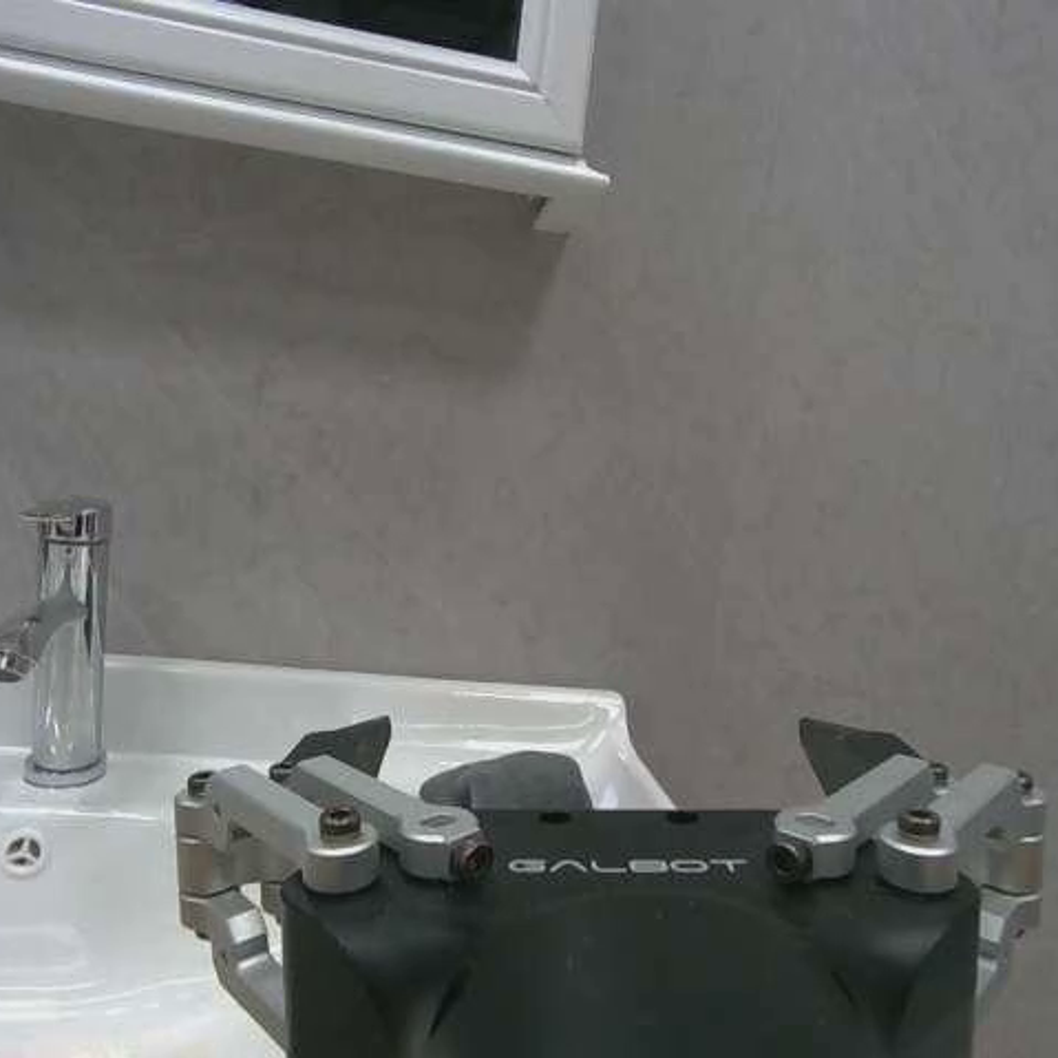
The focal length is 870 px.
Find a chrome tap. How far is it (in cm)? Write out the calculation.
Location: (65, 641)
Endpoints: (38, 785), (43, 506)
Size in pixels = sqrt((43 - 38)^2 + (785 - 506)^2) = 279 px
Actual size ≈ 19.1 cm
Depth = focal length * actual size / size in pixels = 870 * 19.1 / 279 = 59.6 cm
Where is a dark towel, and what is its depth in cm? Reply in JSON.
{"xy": [504, 778], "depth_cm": 54.9}
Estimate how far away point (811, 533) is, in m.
0.752
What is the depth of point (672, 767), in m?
0.752
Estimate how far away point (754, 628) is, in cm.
75.2
